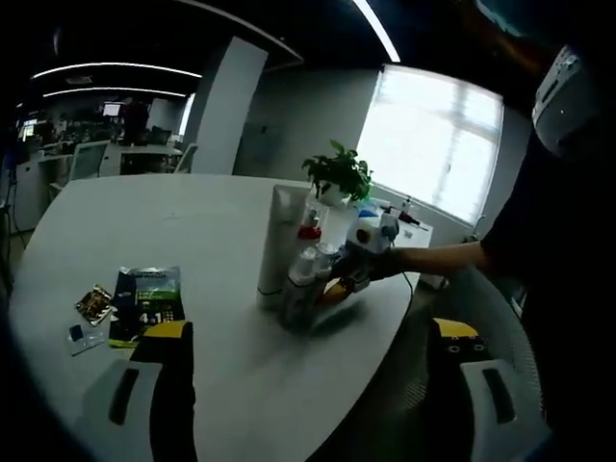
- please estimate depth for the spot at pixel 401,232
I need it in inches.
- About 40.9 inches
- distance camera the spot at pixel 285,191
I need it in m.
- About 0.228 meters
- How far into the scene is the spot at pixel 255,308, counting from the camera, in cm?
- About 28.4 centimeters
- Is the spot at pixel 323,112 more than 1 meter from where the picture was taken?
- Yes
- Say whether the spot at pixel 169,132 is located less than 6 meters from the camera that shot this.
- Yes
